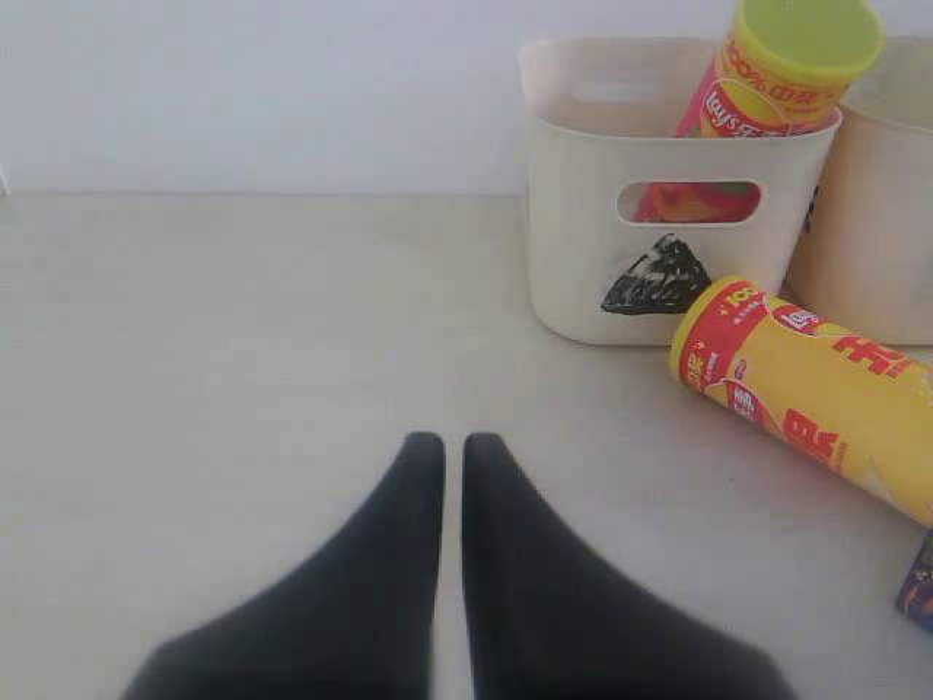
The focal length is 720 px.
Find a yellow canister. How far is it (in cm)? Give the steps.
Location: (817, 409)
Opposite edges: (794, 446), (859, 336)
Size in pixels = √((859 − 794)² + (446 − 336)²) = 128 px
Real size ≈ 6.3 cm
Depth = focal length × real size ÷ size in pixels = 720 × 6.3 ÷ 128 = 35.4 cm
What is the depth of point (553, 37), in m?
0.603
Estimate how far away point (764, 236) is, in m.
0.419
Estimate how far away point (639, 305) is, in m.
0.448
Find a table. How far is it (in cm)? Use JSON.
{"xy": [220, 365], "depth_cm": 46.1}
